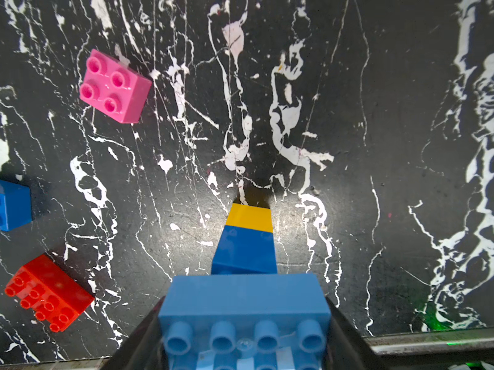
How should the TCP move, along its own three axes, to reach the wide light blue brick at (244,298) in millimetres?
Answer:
left: 2 mm, then up: 21 mm, then back: 12 mm
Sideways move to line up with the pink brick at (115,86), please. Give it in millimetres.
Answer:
left: 87 mm
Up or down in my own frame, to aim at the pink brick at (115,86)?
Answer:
up
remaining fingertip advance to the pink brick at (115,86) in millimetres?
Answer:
83 mm
